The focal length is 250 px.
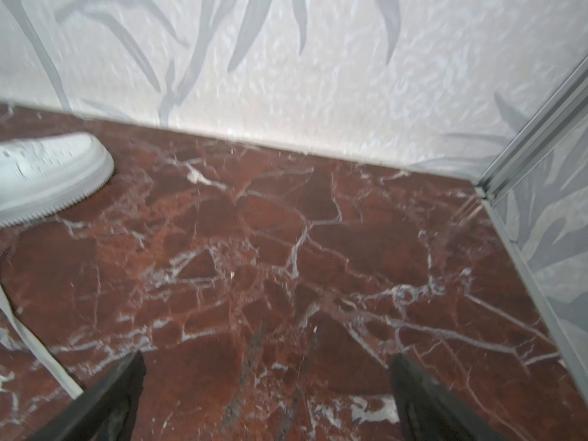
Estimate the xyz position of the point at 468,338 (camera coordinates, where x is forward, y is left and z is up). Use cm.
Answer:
(27.8, -17.6, -11.3)

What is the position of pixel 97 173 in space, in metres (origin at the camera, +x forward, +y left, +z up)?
(0.304, 0.265, 0.059)

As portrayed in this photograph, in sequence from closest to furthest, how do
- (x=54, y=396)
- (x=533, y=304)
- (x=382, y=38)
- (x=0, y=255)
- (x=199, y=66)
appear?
(x=54, y=396), (x=0, y=255), (x=533, y=304), (x=382, y=38), (x=199, y=66)

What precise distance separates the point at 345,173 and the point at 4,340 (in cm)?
44.4

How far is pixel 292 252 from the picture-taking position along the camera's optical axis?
30.4 centimetres

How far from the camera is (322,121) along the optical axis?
444 millimetres

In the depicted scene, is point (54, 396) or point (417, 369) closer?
point (417, 369)

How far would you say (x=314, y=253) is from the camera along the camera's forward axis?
1.017 feet

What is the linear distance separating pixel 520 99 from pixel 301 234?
37.4 centimetres

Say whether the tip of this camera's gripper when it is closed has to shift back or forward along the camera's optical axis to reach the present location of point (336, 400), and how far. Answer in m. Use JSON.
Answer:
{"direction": "forward", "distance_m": 0.127}

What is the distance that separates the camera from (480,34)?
14.12 inches

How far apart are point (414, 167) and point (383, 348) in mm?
323

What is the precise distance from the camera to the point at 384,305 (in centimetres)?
28.3

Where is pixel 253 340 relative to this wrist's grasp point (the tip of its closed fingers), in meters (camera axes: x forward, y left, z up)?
(0.143, 0.027, -0.058)

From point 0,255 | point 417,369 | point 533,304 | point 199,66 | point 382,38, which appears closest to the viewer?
point 417,369

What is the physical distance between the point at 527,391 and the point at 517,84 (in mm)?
369

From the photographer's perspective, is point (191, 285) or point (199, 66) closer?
point (191, 285)

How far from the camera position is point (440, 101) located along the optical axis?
416 mm

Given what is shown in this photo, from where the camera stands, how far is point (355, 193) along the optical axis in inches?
15.32

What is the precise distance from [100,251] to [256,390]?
22.3cm

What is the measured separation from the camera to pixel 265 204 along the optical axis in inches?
13.64

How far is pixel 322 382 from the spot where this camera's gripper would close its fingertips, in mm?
162

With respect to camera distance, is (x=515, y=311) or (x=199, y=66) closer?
(x=515, y=311)

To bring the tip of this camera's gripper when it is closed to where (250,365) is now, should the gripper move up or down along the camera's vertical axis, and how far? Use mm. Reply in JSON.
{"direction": "down", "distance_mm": 72}

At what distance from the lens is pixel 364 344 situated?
0.25m

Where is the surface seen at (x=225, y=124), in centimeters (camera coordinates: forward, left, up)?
(45.5, 13.1, 16.8)

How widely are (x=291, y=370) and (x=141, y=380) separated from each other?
0.543 feet
